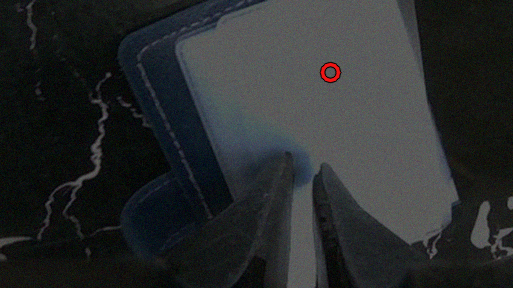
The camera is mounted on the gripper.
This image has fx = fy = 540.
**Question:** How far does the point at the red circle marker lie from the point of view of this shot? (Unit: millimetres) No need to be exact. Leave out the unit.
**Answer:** 144

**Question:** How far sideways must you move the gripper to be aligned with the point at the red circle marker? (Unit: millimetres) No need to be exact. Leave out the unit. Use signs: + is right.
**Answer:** 8

